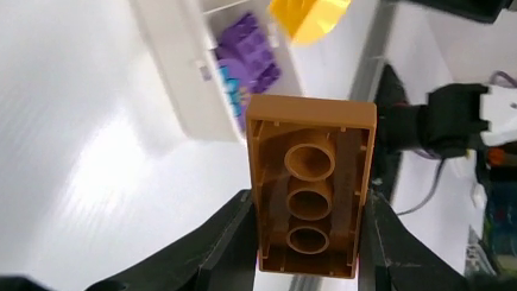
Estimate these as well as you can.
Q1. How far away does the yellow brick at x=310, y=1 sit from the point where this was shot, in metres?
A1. 0.219

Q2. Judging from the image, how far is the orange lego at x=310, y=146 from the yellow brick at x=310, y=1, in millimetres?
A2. 122

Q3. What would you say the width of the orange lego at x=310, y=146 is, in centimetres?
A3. 3.1

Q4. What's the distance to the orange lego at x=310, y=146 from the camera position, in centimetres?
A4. 11.9

